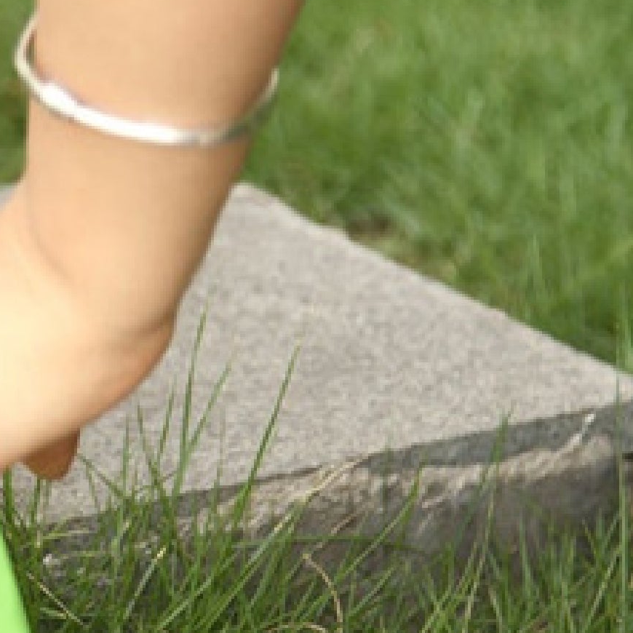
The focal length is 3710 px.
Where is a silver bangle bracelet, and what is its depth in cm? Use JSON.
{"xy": [129, 126], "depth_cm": 78.7}
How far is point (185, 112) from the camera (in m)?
0.787
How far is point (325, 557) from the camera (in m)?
1.169
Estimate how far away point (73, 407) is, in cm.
80.9
